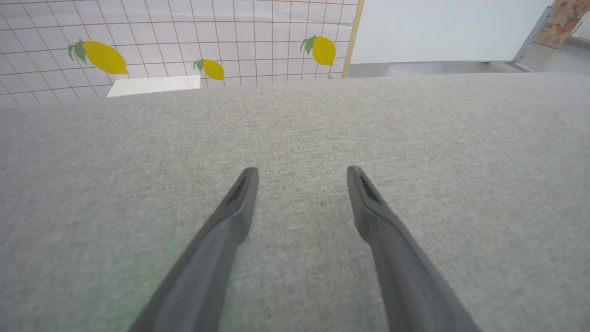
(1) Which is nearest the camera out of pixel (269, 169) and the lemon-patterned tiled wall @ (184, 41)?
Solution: pixel (269, 169)
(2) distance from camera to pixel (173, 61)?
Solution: 23.9 inches
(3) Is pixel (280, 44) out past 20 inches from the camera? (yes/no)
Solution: yes
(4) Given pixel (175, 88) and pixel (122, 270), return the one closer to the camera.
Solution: pixel (122, 270)
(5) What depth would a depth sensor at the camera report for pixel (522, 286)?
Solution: 3.2 inches
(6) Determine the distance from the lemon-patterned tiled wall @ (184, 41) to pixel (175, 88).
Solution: 4.9 inches
